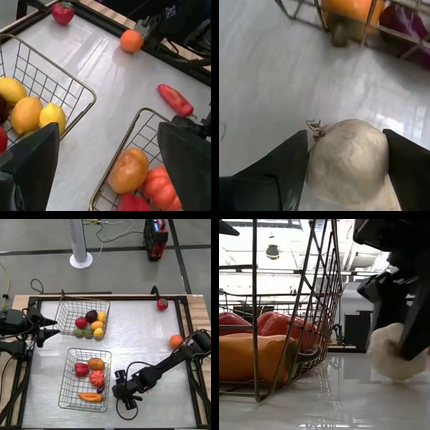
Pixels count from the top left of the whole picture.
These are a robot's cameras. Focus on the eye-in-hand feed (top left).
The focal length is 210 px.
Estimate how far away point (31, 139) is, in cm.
8.4
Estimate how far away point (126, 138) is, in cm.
39.2
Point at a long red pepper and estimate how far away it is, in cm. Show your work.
Location: (175, 99)
Edges: (160, 84), (189, 114)
Size in pixels = √((189 - 160)² + (114 - 84)²) = 42 px
Actual size ≈ 11.9 cm
Depth = focal length · actual size / size in pixels = 210 · 11.9 / 42 = 59.5 cm
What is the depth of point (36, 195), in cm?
7.5
